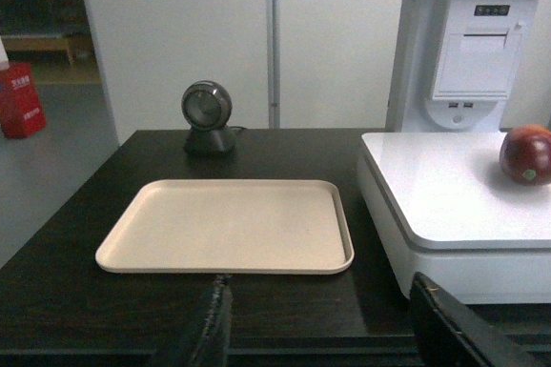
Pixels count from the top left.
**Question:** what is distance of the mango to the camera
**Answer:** 39.2 cm

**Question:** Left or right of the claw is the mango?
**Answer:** Right

